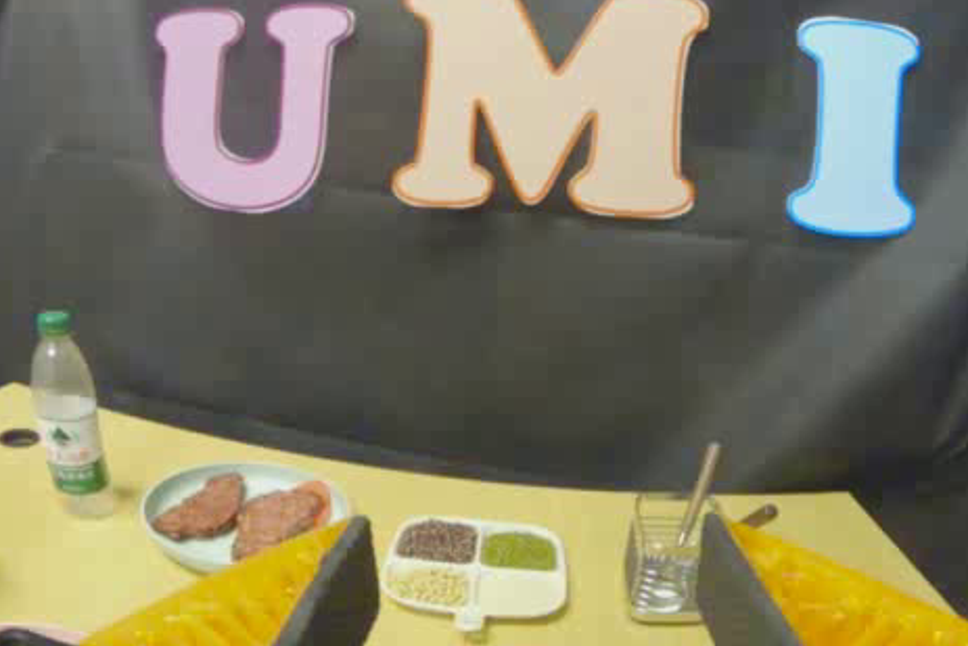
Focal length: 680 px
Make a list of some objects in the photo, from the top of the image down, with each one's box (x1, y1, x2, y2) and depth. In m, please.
- colourful foam letter: [155, 4, 355, 213]; 0.813 m
- colourful foam letter: [786, 17, 920, 238]; 0.821 m
- clear plastic bottle: [29, 309, 115, 518]; 0.480 m
- meat patty: [151, 472, 245, 541]; 0.557 m
- meat patty: [232, 489, 328, 562]; 0.557 m
- clear glass container: [623, 491, 702, 623]; 0.506 m
- white divided tray: [381, 514, 569, 619]; 0.499 m

